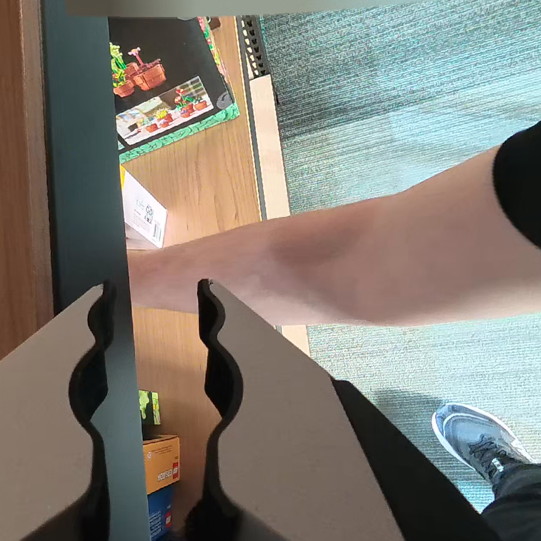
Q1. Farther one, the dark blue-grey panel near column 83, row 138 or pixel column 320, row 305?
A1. pixel column 320, row 305

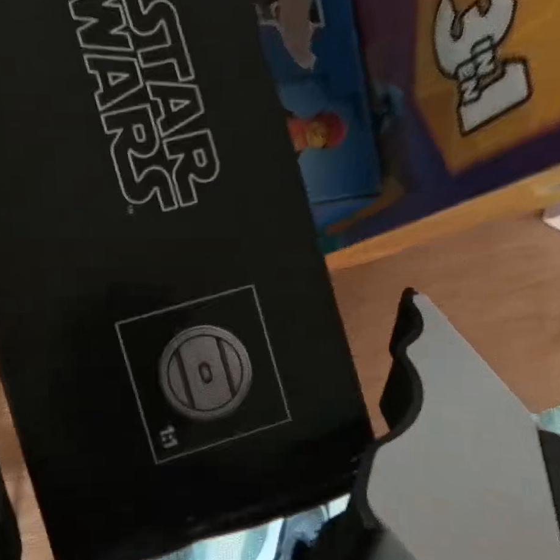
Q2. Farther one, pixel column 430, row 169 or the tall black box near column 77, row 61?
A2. pixel column 430, row 169

